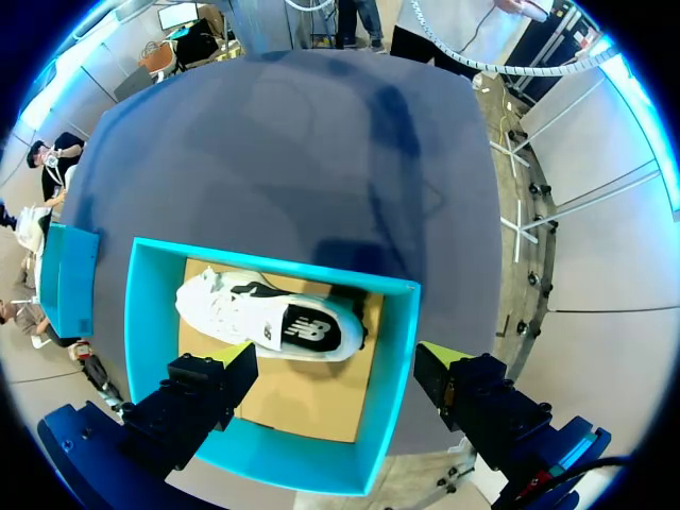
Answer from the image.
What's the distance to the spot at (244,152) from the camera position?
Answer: 0.386 metres
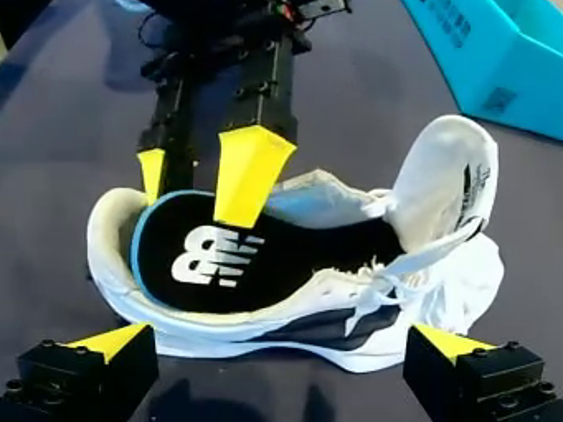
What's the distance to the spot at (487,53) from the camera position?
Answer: 0.334 metres
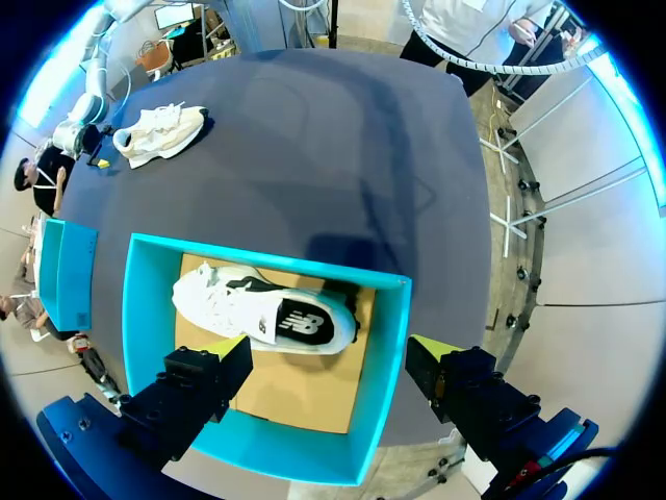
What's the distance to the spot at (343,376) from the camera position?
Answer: 0.324 metres
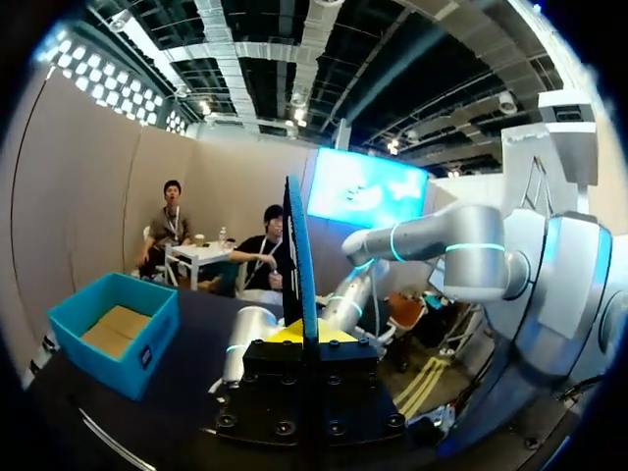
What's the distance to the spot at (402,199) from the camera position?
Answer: 1.700 metres
